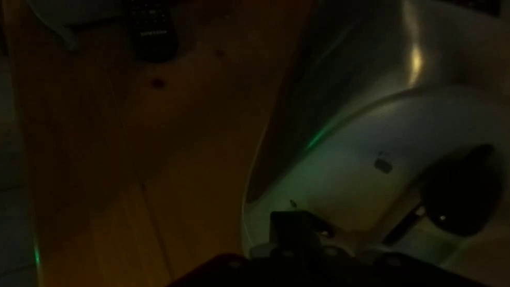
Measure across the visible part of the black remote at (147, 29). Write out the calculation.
Physical span ≈ 4.4 cm
Endpoints: (129, 34), (172, 24)
Span in pixels = √((172 - 129)² + (34 - 24)²) = 44 px
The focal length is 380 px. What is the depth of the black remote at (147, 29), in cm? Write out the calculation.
Depth = focal length · physical span / span in pixels = 380 · 4.4 / 44 = 38.0 cm
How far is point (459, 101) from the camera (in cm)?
11.9
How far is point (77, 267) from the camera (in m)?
0.26
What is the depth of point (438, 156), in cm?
12.8
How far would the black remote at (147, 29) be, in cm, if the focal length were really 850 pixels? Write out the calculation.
Depth = focal length · physical span / span in pixels = 850 · 4.4 / 44 = 85.0 cm
